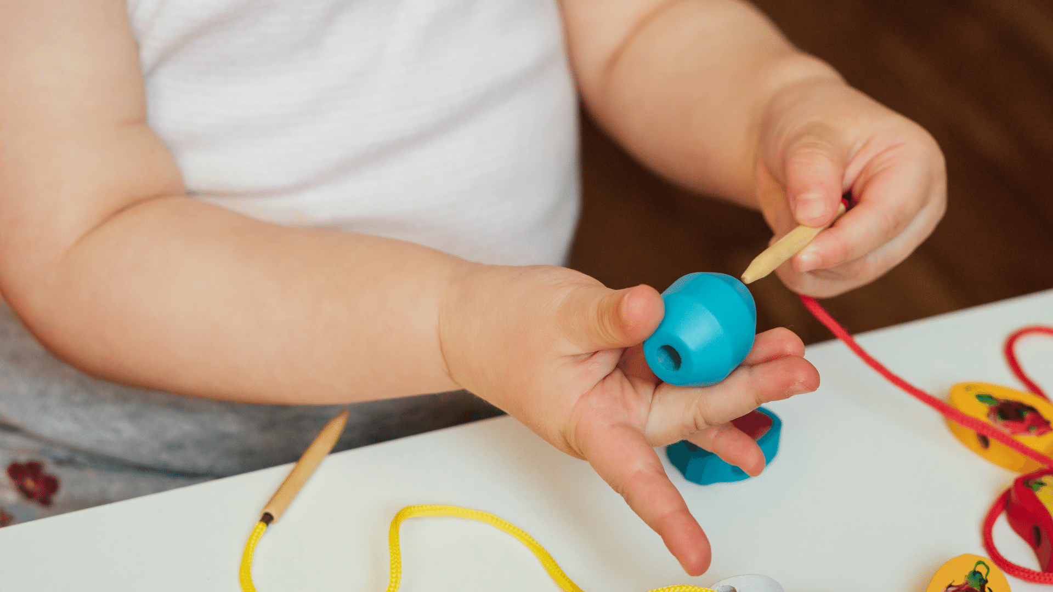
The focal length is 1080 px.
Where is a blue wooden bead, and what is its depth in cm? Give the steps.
Position in the image: (702, 330)
Edges: (666, 381), (737, 279)
Apparent size = √((737 - 666)² + (381 - 279)²) = 124 px
Real size ≈ 3.2 cm
Distance from the camera = focal length × real size / apparent size = 1080 × 3.2 / 124 = 27.9 cm
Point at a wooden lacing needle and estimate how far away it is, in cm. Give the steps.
Position in the image: (304, 468)
Edges: (263, 523), (346, 410)
Apparent size = √((346 - 263)² + (523 - 410)²) = 140 px
Real size ≈ 4.1 cm
Distance from the camera = focal length × real size / apparent size = 1080 × 4.1 / 140 = 31.6 cm
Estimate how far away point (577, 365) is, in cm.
28.6
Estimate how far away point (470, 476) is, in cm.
31.7
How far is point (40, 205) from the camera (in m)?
0.344
